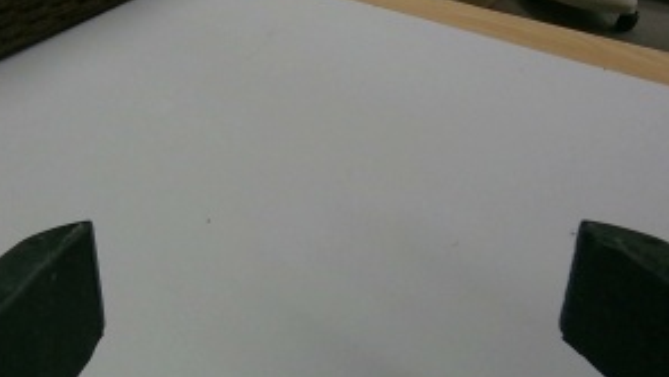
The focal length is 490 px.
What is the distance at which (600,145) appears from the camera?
1.049 ft

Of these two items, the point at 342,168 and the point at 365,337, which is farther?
the point at 342,168

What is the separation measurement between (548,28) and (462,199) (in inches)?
10.24

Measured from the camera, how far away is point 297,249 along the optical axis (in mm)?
256

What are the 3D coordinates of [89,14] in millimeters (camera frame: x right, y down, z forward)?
(-233, -166, 451)

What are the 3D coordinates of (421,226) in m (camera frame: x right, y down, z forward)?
(0.046, 0.021, 0.268)

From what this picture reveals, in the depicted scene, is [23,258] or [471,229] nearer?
[23,258]

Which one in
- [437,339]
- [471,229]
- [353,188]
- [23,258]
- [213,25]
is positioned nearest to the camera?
[23,258]

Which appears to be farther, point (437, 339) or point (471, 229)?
point (471, 229)

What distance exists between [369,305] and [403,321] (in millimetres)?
17

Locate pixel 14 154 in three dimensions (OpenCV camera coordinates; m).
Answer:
(-0.215, -0.023, 0.310)

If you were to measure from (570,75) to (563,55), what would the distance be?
0.050 m

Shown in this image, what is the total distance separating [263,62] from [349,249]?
0.668 ft

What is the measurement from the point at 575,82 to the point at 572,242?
6.26 inches

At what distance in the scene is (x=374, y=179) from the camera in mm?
296

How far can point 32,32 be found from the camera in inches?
16.21

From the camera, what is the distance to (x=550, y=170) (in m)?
0.302

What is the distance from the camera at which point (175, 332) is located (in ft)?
0.716

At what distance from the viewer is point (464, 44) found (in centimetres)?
41.4

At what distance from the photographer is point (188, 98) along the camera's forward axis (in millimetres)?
359

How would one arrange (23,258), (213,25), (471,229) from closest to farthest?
1. (23,258)
2. (471,229)
3. (213,25)

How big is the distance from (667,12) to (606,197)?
5.923 ft

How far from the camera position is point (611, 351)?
88 millimetres
